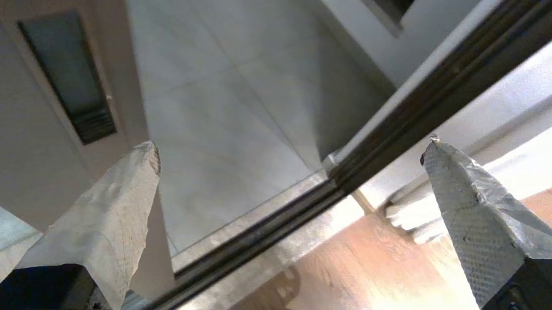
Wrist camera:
the floor track at pixel (252, 227) observed depth: 1.24 metres
pixel (307, 85) observed depth: 1.59 metres
pixel (345, 28) observed depth: 1.73 metres
pixel (335, 30) observed depth: 1.75 metres
pixel (273, 123) observed depth: 1.46 metres
pixel (254, 107) observed depth: 1.46 metres
